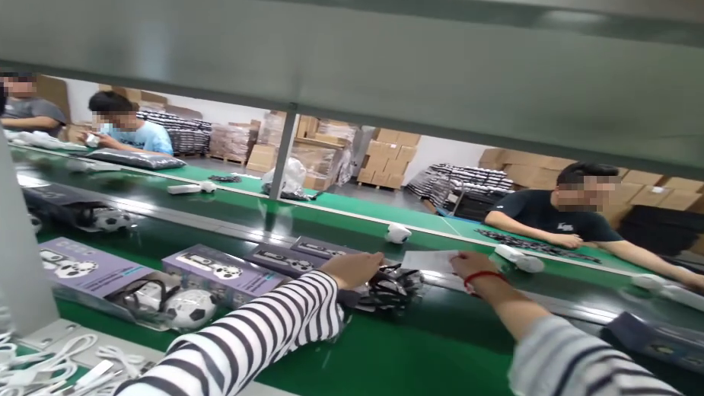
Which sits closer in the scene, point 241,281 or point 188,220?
point 241,281

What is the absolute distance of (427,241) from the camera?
0.91 metres

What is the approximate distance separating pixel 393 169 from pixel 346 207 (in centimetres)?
450.0

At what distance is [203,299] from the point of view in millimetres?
300

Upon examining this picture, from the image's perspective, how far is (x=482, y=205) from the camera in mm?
3736

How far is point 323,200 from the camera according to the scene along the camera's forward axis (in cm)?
121.4

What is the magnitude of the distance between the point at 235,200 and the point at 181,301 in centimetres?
86.1

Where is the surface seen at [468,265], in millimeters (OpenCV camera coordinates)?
(188, 147, 414)

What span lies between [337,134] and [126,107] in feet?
13.54

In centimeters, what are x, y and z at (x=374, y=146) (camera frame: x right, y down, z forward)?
(44.3, -143.1, 534.5)

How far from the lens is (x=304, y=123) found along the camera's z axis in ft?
13.70

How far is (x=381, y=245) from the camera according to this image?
32.63 inches

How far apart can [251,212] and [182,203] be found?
291mm

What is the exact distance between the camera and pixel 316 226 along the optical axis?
1.06 metres

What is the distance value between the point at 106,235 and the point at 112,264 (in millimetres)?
286

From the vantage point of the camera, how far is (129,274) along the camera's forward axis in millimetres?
297

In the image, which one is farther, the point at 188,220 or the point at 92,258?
the point at 188,220

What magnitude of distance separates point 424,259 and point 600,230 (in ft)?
5.09

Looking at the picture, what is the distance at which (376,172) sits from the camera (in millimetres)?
5509

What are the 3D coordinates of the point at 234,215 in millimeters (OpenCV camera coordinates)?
(-528, 103, 1007)
